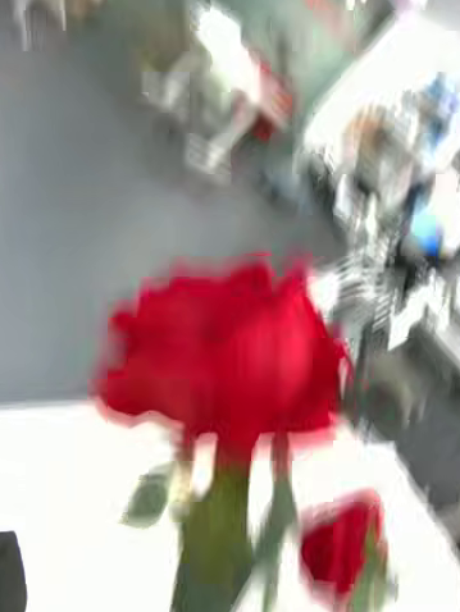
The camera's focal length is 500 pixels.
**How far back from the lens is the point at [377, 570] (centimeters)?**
Depth: 68.7 cm.

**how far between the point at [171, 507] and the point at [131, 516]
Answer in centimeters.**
Approximately 5.7 cm.

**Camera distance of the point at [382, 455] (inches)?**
Roughly 30.9 in from the viewpoint.

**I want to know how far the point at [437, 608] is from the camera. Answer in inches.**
Maybe 28.6 in.

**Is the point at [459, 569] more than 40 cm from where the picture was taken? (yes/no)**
yes

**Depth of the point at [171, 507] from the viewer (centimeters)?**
Depth: 59.2 cm.

